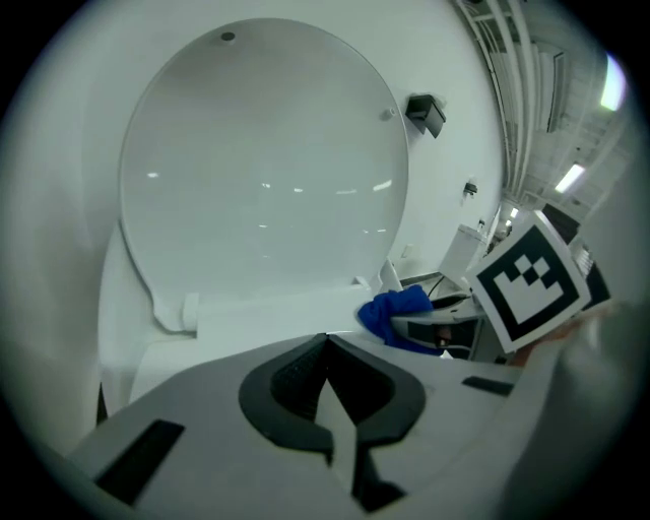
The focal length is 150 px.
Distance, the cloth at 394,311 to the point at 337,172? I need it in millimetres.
194
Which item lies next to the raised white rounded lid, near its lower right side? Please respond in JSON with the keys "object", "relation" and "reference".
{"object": "blue cloth", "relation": "next to", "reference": "raised white rounded lid"}
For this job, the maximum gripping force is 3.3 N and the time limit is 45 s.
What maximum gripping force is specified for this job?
3.3 N
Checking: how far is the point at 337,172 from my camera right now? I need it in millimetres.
189
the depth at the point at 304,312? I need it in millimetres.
182
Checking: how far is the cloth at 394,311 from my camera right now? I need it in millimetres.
175
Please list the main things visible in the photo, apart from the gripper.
Raised white rounded lid, blue cloth, black-and-white square marker, small dark wall-mounted fixtures, ceiling lights
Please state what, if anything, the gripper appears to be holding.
The gripper does not appear to be holding any object.
